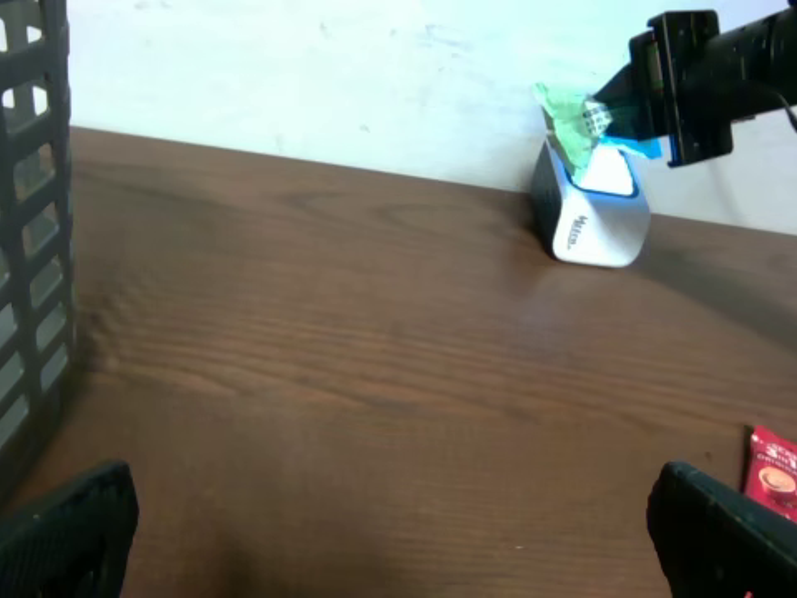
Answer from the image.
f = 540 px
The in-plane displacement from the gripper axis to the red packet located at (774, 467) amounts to 0.238 meters to the right and 0.166 meters down.
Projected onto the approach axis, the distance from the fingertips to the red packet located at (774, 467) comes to 0.181 meters.
